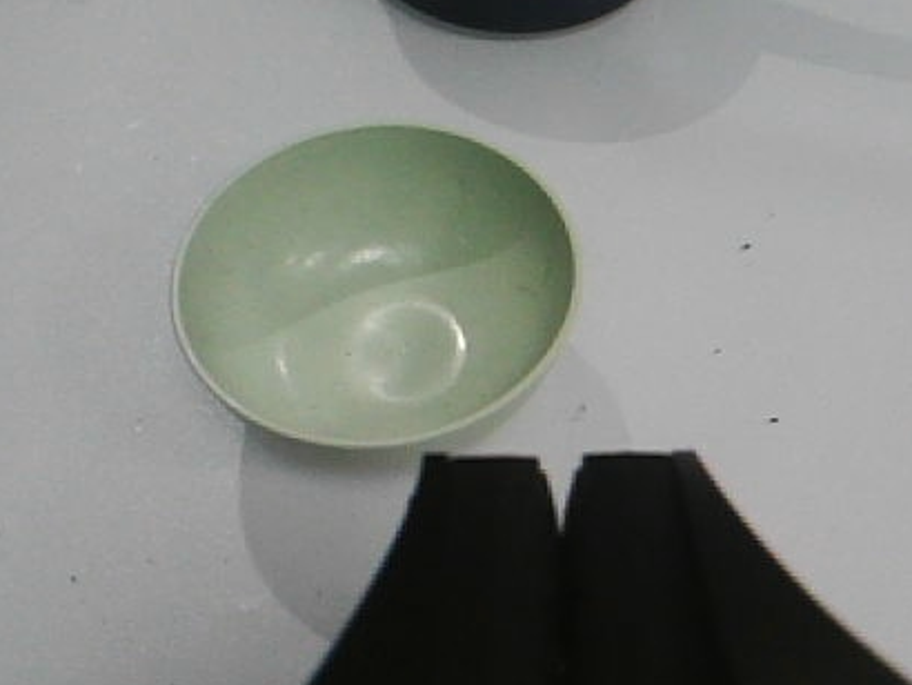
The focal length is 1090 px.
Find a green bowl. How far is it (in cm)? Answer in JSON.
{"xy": [377, 283], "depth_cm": 43.6}
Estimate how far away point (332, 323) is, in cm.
42.3
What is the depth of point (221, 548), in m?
0.365
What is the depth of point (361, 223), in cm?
43.9
